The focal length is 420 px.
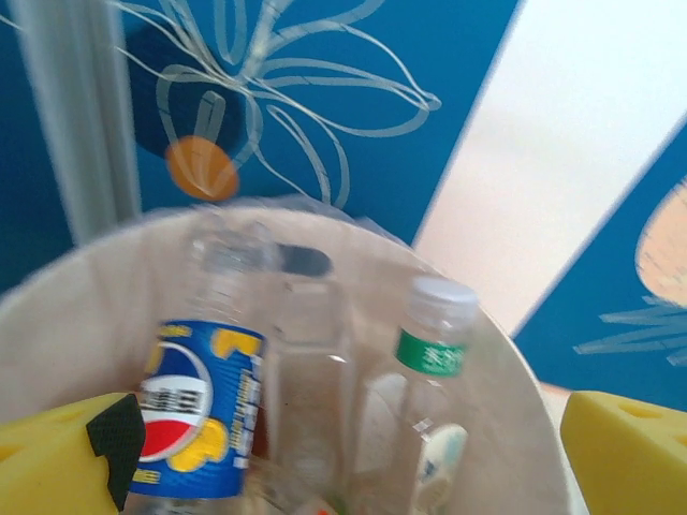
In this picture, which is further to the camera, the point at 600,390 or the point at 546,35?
the point at 600,390

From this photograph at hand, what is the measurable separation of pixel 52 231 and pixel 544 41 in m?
0.39

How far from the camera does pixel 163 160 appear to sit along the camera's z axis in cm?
35.2

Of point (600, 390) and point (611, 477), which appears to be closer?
point (611, 477)

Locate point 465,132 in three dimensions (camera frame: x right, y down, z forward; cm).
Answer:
(8.4, -8.6, 29.1)

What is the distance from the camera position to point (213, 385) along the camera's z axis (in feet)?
0.65

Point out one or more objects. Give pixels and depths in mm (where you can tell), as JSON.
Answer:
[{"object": "bin", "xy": [64, 311], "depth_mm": 218}, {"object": "blue-labelled bottle", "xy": [199, 418], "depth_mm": 190}, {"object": "green-labelled bottle", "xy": [435, 349], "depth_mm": 233}, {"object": "clear bottle", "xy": [306, 343]}]

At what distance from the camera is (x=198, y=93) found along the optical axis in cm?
31.0

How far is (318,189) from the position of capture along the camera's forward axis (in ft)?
1.12

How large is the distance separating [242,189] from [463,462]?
0.26 m

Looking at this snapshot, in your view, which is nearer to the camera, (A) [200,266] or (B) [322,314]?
(A) [200,266]

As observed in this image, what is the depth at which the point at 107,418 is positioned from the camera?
8.2 centimetres

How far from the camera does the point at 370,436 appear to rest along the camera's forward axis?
0.26m

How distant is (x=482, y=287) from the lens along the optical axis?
374 millimetres

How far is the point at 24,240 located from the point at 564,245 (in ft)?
1.38

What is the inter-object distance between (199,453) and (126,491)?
4.14 inches

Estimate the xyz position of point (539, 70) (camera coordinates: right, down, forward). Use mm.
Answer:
(120, -115, 258)

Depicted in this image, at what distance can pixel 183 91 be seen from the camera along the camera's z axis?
12.22 inches
